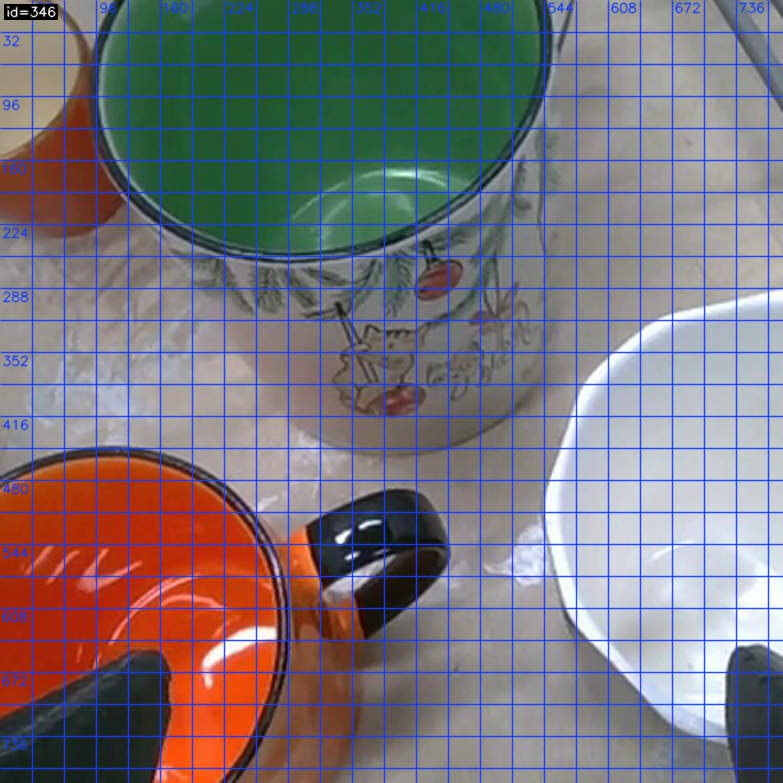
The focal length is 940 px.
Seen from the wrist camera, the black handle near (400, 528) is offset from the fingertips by 0.012 meters to the left.
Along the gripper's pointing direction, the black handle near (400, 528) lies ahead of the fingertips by 0.055 meters.
